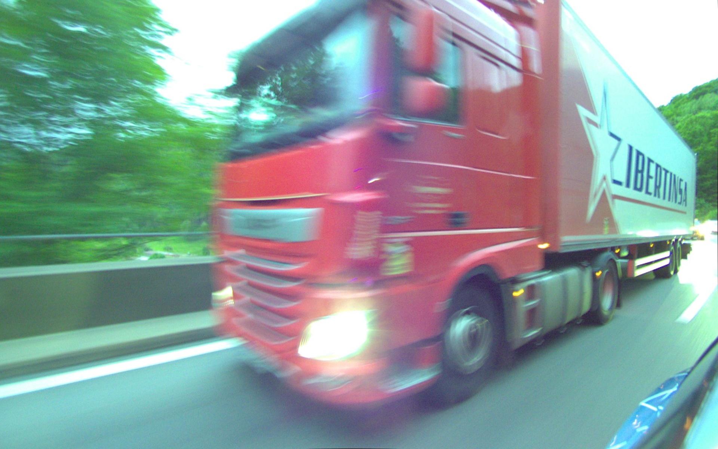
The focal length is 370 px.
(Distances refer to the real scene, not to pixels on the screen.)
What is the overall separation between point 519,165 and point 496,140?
45 cm

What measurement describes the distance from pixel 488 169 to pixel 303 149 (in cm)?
166

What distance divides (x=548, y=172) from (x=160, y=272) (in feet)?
16.3

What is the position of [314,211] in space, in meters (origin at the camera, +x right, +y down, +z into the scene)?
(-0.34, -0.07, 3.22)

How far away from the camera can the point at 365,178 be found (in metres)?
2.74

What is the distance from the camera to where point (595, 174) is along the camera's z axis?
4.97 metres

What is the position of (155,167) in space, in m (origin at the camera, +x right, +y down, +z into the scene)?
(-7.72, -1.98, 14.44)

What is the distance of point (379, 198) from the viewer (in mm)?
2664

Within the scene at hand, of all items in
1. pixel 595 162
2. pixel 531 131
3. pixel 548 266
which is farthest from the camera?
pixel 595 162

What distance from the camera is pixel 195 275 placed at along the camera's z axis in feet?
17.6

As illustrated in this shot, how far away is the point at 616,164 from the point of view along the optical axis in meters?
5.63

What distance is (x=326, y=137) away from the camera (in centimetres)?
320

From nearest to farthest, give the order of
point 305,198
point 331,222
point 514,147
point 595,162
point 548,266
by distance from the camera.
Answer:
point 331,222
point 305,198
point 514,147
point 548,266
point 595,162

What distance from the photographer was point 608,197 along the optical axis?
17.7 feet

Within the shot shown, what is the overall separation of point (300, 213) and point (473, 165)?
1570 millimetres

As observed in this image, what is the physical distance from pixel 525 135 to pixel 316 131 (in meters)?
2.09

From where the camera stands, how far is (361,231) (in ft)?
9.07

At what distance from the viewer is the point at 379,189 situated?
266 cm

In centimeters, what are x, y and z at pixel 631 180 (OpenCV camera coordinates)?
(474, -65, 635)

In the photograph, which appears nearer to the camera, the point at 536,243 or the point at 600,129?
the point at 536,243

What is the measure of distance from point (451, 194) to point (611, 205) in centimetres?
400

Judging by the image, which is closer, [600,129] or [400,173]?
[400,173]
